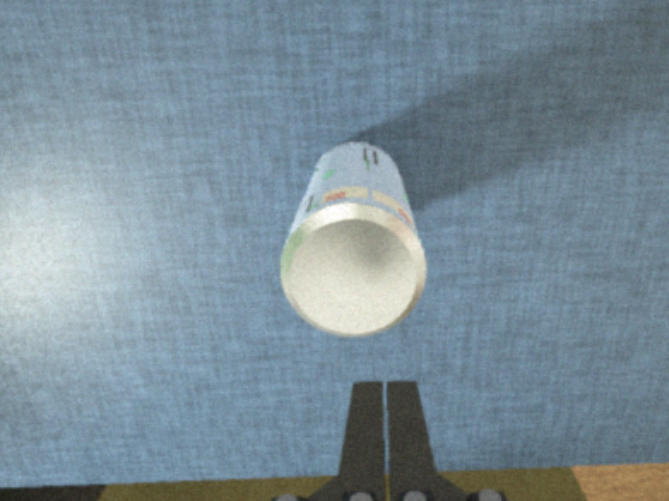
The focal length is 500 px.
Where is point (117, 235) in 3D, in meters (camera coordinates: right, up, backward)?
(-0.132, 0.008, -0.322)

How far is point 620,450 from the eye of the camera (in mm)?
366

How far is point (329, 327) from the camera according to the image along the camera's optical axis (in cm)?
18.5

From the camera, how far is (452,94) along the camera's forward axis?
0.281 m

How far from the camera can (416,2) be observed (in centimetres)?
26.6

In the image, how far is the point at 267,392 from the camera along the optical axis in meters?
0.360

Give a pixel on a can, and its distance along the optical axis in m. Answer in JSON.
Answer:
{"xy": [353, 245], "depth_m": 0.173}

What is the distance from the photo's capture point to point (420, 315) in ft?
1.086

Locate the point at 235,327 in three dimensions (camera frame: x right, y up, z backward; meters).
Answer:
(-0.066, -0.054, -0.342)

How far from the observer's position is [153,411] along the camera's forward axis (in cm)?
37.1

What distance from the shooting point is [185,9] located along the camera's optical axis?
275 mm
